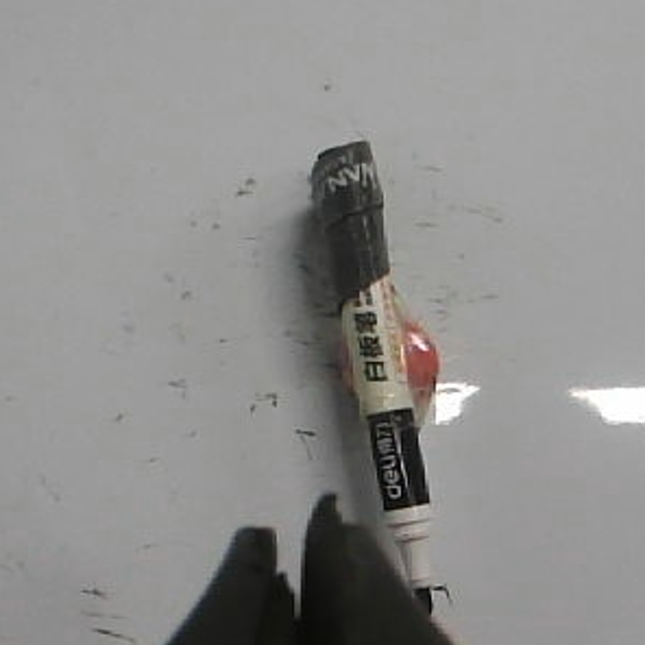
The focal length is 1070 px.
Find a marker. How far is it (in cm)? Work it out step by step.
Position in the image: (347, 199)
Endpoints: (338, 148), (431, 596)
Size in the image = sqrt((431 - 338)^2 + (596 - 148)^2) = 458 px
Actual size ≈ 13.6 cm
Depth = focal length * actual size / size in the image = 1070 * 13.6 / 458 = 31.8 cm
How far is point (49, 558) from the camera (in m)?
0.331
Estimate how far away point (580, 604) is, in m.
0.322
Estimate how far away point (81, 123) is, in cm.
34.6
